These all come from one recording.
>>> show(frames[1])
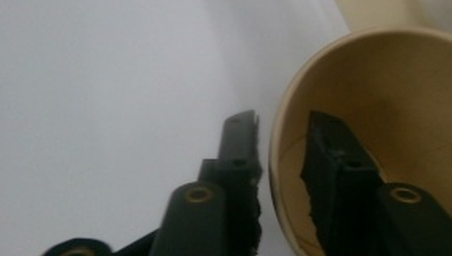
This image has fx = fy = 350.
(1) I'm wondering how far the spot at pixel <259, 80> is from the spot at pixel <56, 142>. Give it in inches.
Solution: 4.1 in.
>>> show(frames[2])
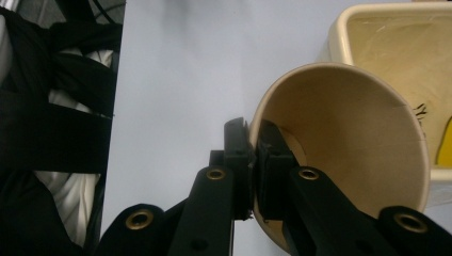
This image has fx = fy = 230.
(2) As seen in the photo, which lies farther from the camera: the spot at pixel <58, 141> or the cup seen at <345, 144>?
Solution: The spot at pixel <58, 141>.
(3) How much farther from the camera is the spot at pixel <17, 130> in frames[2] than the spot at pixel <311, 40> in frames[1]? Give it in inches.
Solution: 2.5 in.
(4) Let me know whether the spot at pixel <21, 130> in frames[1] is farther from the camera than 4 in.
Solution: Yep.
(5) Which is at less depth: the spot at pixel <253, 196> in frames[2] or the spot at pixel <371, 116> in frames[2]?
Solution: The spot at pixel <253, 196> in frames[2].
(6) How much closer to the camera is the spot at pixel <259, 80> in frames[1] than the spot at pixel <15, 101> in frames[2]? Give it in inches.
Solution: 2.5 in.
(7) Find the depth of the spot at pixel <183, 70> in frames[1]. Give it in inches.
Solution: 7.0 in.
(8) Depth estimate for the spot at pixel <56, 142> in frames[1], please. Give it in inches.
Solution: 6.7 in.
